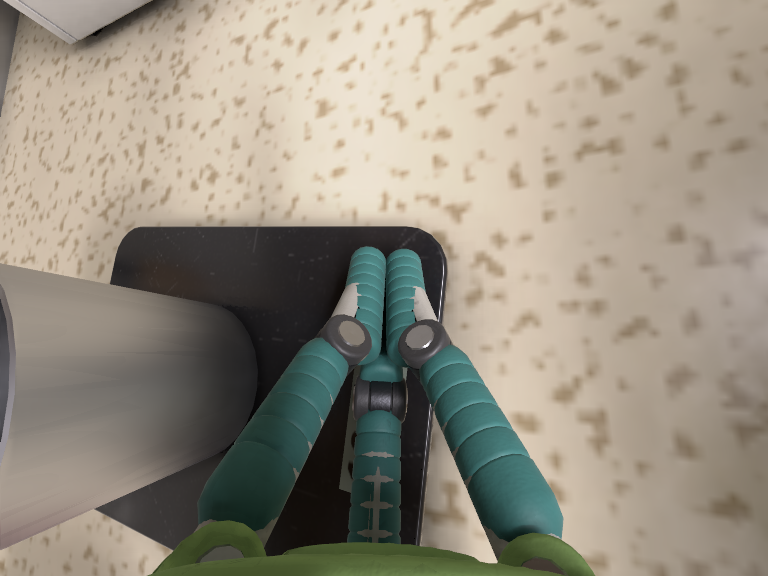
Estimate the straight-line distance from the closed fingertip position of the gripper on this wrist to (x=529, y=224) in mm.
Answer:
71

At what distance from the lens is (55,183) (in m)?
0.299

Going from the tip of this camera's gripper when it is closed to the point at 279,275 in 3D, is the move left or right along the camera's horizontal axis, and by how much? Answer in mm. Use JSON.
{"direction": "left", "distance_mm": 53}

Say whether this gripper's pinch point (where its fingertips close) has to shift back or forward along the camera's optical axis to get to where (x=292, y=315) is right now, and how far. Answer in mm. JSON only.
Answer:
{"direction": "forward", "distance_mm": 35}

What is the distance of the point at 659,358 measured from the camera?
12.5cm

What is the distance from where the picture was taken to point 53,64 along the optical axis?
333 millimetres

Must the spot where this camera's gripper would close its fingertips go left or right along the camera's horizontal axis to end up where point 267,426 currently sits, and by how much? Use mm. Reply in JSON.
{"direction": "left", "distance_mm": 22}

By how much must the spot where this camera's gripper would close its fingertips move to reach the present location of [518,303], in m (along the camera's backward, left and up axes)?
(-0.015, -0.057, -0.008)

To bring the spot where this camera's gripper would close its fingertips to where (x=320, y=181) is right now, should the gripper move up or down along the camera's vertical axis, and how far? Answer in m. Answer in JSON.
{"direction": "up", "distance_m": 0.059}

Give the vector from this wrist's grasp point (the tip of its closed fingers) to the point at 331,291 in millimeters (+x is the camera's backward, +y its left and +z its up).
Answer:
(-29, 25, -3)

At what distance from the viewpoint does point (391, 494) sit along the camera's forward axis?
0.298 feet

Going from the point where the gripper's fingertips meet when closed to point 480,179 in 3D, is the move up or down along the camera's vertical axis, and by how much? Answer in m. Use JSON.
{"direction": "up", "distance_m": 0.049}

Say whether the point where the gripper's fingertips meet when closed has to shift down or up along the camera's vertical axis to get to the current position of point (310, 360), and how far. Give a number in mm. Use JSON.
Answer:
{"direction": "down", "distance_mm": 18}

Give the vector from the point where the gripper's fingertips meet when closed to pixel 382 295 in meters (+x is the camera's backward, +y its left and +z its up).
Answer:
(0.016, 0.001, -0.004)

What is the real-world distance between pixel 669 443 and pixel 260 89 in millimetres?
278

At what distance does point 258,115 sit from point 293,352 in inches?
6.20

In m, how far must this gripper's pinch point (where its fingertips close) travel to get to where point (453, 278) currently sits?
0.042

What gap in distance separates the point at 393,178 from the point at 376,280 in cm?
8.2

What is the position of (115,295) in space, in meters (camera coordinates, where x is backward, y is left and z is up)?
(-0.124, 0.098, -0.003)

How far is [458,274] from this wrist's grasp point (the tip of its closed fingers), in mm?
43
